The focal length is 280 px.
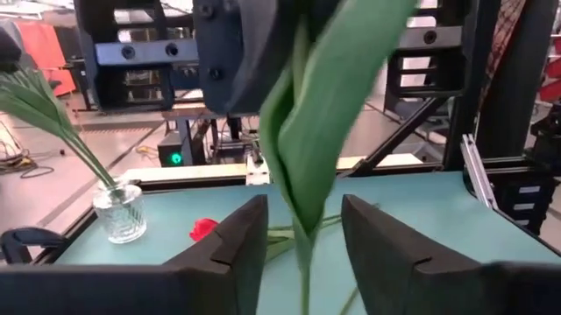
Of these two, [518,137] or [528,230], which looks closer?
[528,230]

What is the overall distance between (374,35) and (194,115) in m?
1.58

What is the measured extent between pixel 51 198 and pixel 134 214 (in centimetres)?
262.0

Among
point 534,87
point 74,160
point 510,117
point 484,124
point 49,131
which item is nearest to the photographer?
point 49,131

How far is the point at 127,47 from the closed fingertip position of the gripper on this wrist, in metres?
0.11

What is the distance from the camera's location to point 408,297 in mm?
61

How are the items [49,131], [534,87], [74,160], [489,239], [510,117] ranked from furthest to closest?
1. [74,160]
2. [510,117]
3. [534,87]
4. [489,239]
5. [49,131]

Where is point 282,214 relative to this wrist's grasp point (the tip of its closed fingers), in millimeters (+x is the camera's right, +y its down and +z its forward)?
(-9, 79, 400)

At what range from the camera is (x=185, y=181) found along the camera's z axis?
2.065ft

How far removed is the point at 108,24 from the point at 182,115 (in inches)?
59.04

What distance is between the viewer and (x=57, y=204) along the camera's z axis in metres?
2.30

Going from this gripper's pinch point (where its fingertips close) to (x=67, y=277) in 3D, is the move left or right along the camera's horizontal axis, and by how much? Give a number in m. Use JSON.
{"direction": "left", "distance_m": 0.037}

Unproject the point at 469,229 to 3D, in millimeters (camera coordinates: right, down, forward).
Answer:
(302, 113, 455)

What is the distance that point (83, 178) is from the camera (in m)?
2.76

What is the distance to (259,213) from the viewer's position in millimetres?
86

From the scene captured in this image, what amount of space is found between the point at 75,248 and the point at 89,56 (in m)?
0.44

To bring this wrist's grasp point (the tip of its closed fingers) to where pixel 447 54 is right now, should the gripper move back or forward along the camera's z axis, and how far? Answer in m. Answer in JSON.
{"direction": "forward", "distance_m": 0.028}

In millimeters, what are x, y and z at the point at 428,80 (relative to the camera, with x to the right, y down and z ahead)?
(76, -42, 147)

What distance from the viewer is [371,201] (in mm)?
539

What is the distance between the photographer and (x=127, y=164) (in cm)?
296.2

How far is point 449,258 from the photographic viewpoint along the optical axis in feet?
0.20

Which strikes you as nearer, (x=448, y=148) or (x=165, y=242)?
(x=165, y=242)

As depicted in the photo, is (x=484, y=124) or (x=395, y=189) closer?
(x=395, y=189)

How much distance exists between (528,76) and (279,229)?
2482 millimetres

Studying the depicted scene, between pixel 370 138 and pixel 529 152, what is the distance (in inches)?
106.99

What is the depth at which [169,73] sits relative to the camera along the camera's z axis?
0.13m

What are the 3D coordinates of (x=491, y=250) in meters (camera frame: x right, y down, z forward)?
(0.305, 0.132, 0.410)
